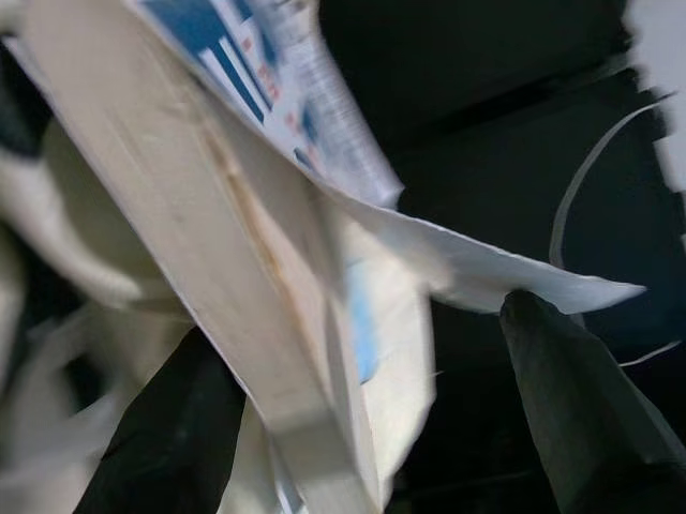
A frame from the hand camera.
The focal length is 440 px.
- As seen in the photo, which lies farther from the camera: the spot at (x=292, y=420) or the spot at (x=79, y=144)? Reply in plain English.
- The spot at (x=292, y=420) is further away.
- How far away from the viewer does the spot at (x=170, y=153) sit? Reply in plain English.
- Somewhere near 2.4 inches.
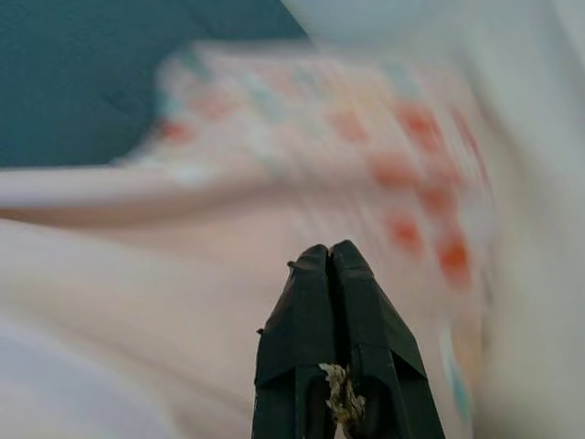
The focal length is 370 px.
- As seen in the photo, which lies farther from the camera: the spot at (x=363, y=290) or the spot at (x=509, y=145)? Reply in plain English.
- The spot at (x=509, y=145) is further away.
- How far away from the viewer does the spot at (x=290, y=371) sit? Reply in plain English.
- Somewhere near 2.5 inches.
